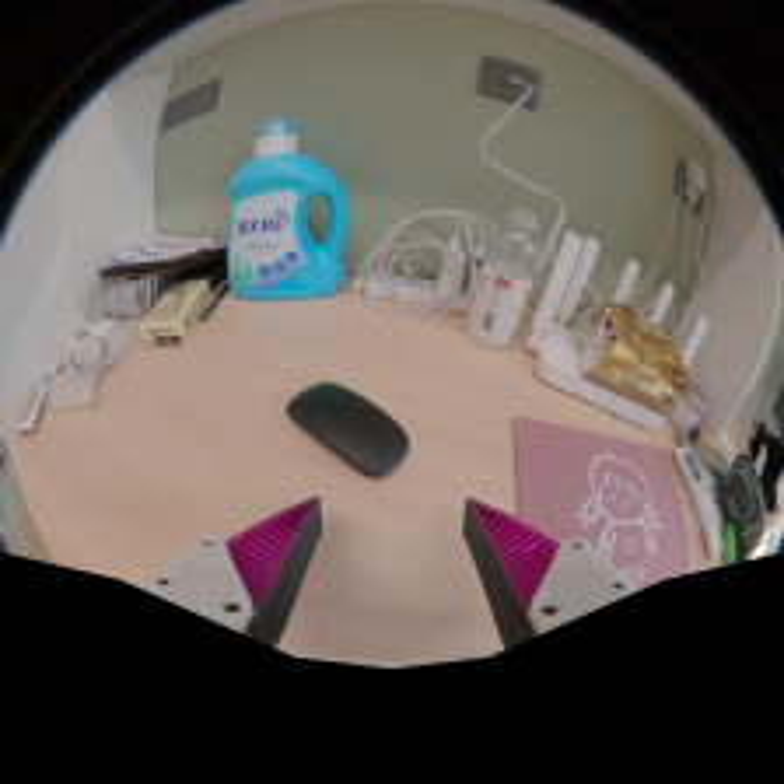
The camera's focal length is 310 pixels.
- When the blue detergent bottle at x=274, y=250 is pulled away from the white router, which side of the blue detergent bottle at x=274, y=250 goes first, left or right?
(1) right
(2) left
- 2
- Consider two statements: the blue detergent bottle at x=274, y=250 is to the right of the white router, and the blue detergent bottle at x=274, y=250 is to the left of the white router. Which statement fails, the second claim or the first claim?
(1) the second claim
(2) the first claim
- 2
